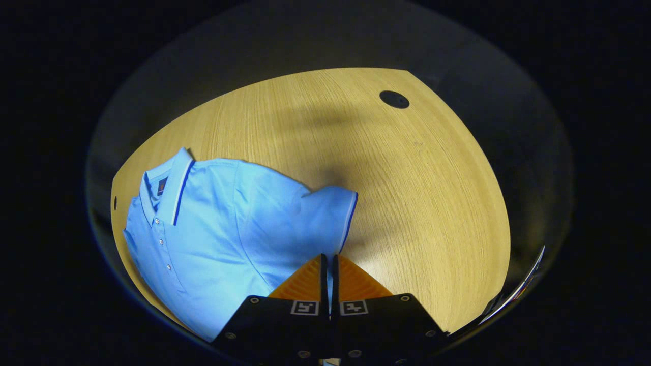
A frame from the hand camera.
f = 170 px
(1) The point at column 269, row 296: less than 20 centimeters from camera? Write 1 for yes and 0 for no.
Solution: 1
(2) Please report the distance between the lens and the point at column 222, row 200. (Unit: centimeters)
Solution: 16.6 centimeters
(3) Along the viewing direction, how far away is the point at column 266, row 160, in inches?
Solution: 7.0 inches
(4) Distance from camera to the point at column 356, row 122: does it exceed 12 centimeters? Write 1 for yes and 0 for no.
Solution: 1
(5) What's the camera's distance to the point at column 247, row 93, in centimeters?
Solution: 22.3 centimeters
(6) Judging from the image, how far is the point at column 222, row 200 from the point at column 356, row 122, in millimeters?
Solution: 200 millimeters
